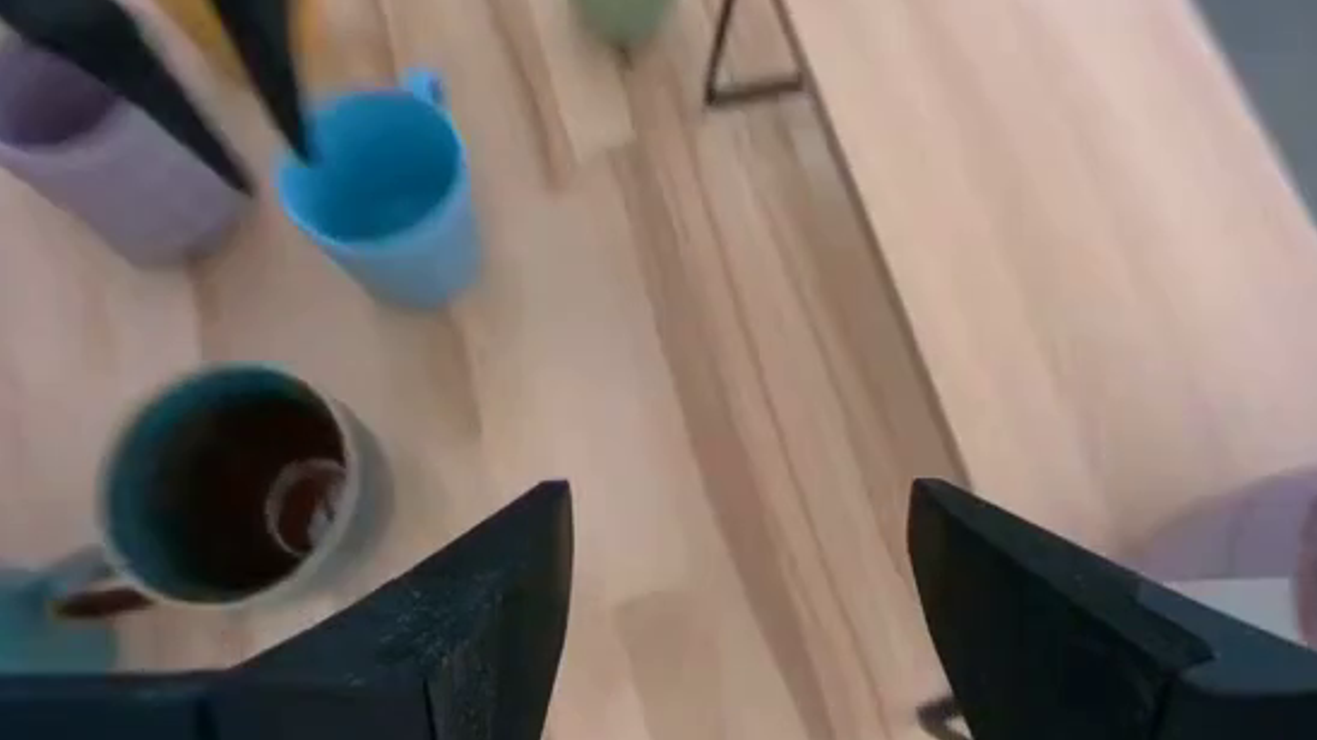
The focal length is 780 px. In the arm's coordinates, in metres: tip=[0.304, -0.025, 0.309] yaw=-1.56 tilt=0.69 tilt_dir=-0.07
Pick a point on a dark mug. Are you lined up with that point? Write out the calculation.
Dark mug: pixel (227, 486)
Spot straight below the gripper: (661, 605)
Error right in the image ≈ -0.211 m
Error up in the image ≈ 0.051 m
Image right, in the arm's axes = (cos(yaw), sin(yaw)) = (cos(-1.56), sin(-1.56)) = (0.011, -1.000)
Image up, in the arm's axes = (-sin(yaw), cos(yaw)) = (1.000, 0.011)
Move = error right × image right + error up × image up = -0.211 × (0.011, -1.000) + 0.051 × (1.000, 0.011) = (0.049, 0.212) m
Goal = tip + move = (0.304, -0.025) + (0.049, 0.212) = (0.353, 0.187) m
Distance to move = √(0.049² + 0.212²) = 0.218 m
Lined up (within 0.02 m)? 0.218 ≥ 0.02, so no
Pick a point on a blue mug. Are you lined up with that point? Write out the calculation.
Blue mug: pixel (383, 191)
Spot straight below the gripper: (661, 605)
Error right in the image ≈ -0.156 m
Error up in the image ≈ 0.214 m
Image right, in the arm's axes = (cos(yaw), sin(yaw)) = (cos(-1.56), sin(-1.56)) = (0.011, -1.000)
Image up, in the arm's axes = (-sin(yaw), cos(yaw)) = (1.000, 0.011)
Move = error right × image right + error up × image up = -0.156 × (0.011, -1.000) + 0.214 × (1.000, 0.011) = (0.212, 0.158) m
Goal = tip + move = (0.304, -0.025) + (0.212, 0.158) = (0.516, 0.133) m
Distance to move = √(0.212² + 0.158²) = 0.264 m
Lined up (within 0.02 m)? 0.264 ≥ 0.02, so no
